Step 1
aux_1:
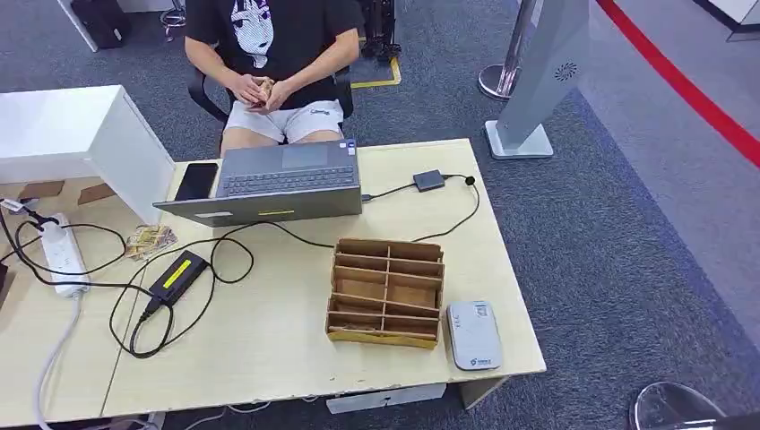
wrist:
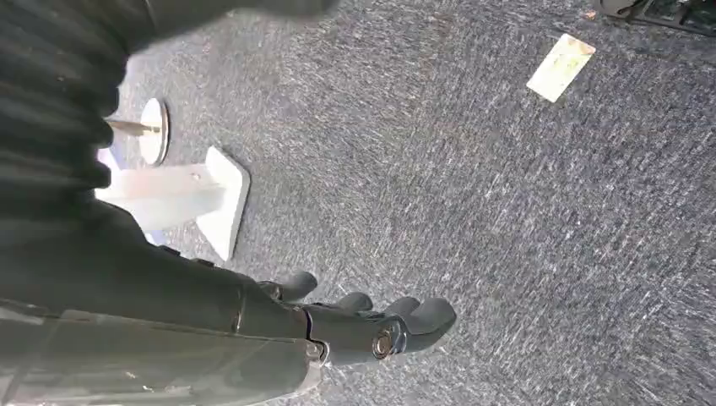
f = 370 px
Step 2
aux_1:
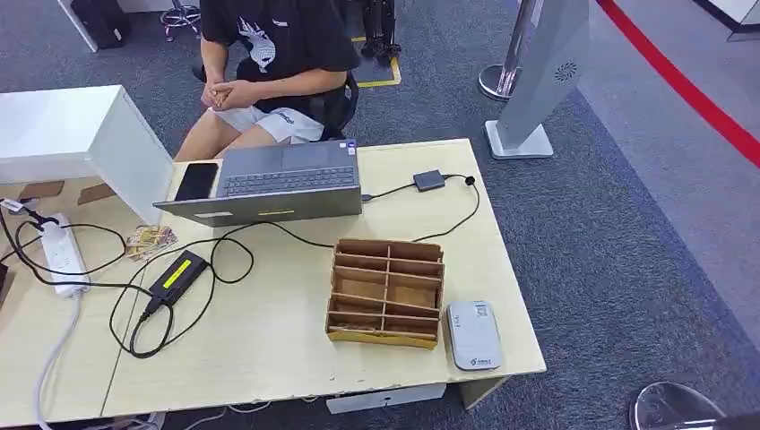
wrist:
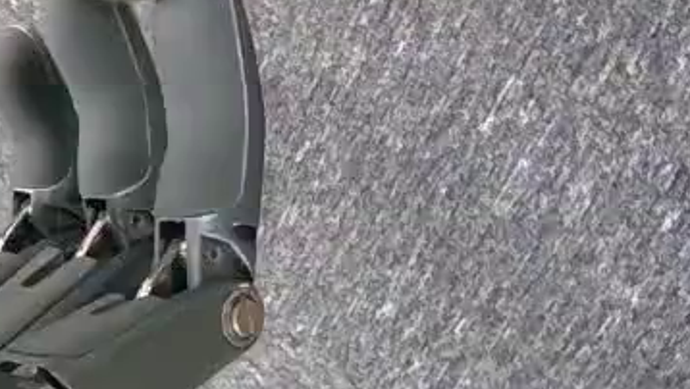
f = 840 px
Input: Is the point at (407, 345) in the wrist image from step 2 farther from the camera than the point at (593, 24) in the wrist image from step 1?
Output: Yes.
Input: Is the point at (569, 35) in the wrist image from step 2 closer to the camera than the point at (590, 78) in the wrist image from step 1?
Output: No.
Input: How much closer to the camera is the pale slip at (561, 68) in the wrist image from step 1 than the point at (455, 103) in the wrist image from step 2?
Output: 120 millimetres.
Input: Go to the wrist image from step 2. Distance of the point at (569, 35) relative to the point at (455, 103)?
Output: Approximately 96 millimetres.
